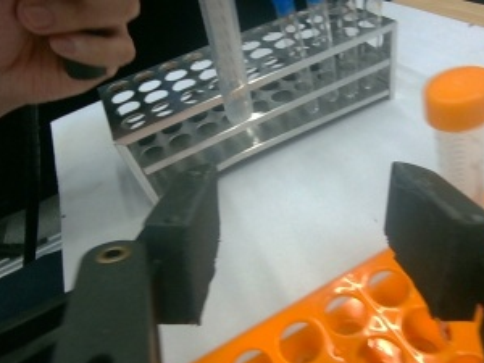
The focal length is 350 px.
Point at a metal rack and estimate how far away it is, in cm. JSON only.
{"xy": [173, 84], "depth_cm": 28.3}
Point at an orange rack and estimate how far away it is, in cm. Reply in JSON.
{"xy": [358, 336], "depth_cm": 14.0}
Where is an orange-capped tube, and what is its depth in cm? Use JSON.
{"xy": [460, 92], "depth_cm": 10.5}
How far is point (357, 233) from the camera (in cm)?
23.5
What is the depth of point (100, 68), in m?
0.21
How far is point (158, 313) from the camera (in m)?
0.08
